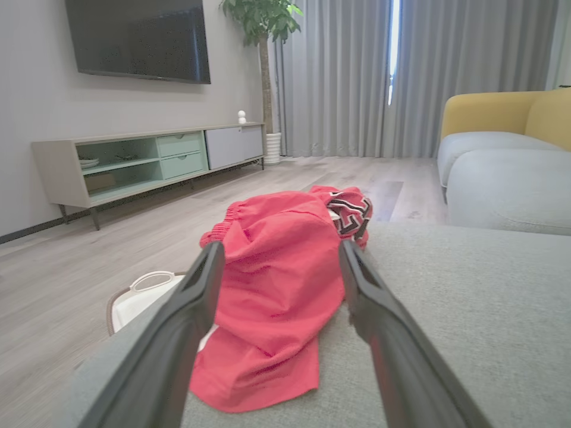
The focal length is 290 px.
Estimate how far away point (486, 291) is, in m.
0.286
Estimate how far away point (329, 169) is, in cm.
302.1
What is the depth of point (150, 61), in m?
2.046
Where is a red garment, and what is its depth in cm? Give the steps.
Location: (281, 293)
Edges: (262, 407), (277, 193)
Apparent size = √((277 - 262)² + (407 - 193)²) = 215 px
True size ≈ 20.0 cm
Distance = focal length · true size / apparent size = 290 · 20.0 / 215 = 27.0 cm
